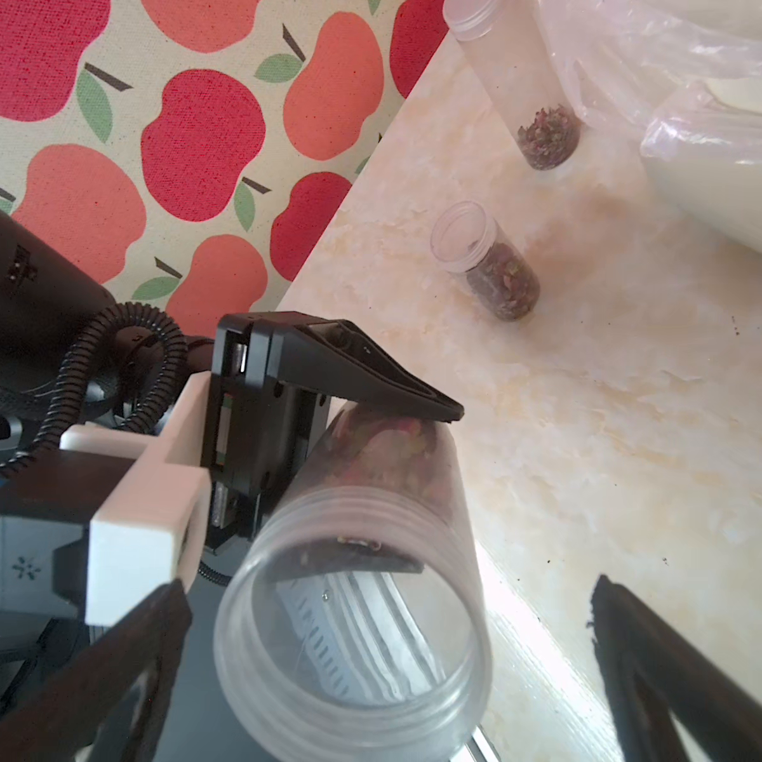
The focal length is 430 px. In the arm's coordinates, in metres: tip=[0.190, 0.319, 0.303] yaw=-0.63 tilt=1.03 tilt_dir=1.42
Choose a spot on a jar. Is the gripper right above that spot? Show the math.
Jar: pixel (366, 528)
Spot straight below the gripper: (408, 608)
Gap right in the image ≈ -0.001 m
Gap up in the image ≈ 0.015 m
Image right, in the arm's axes = (cos(yaw), sin(yaw)) = (cos(-0.63), sin(-0.63)) = (0.808, -0.589)
Image up, in the arm's axes = (-sin(yaw), cos(yaw)) = (0.589, 0.808)
Move = gap right × image right + gap up × image up = -0.001 × (0.808, -0.589) + 0.015 × (0.589, 0.808) = (0.008, 0.013) m
Target = tip + move = (0.190, 0.319) + (0.008, 0.013) = (0.198, 0.332) m
Length of the move = √(0.008² + 0.013²) = 0.015 m
Lined up (within 0.02 m)? 0.015 < 0.02, so yes
